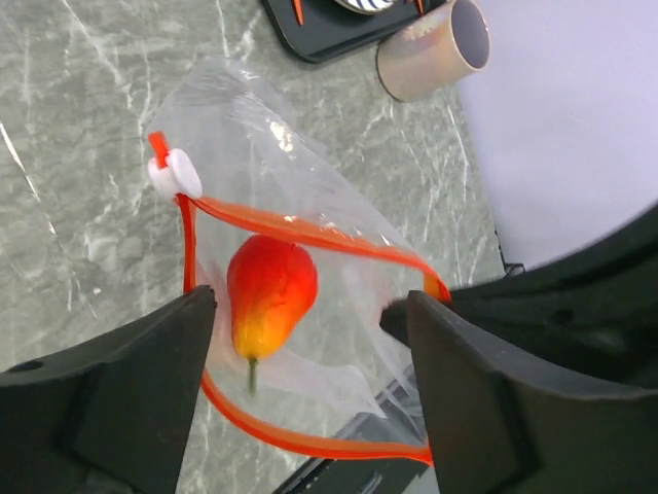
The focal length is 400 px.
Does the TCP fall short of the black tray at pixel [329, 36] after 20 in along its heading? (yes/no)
no

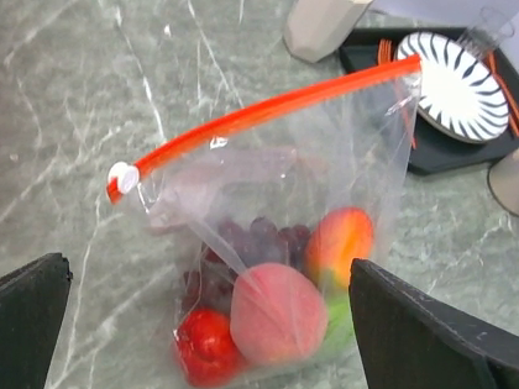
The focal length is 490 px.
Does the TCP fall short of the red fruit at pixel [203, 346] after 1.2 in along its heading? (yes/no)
yes

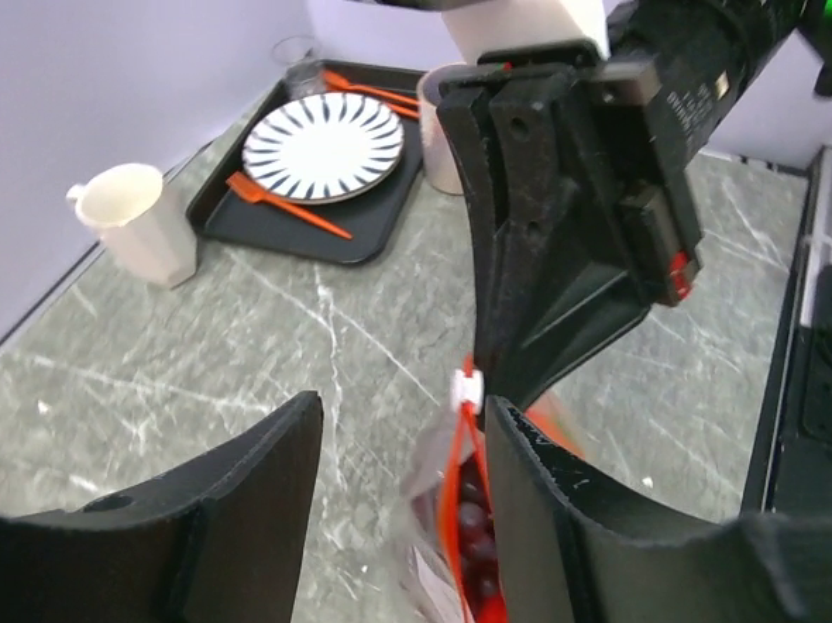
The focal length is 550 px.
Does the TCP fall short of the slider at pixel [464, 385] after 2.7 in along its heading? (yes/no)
no

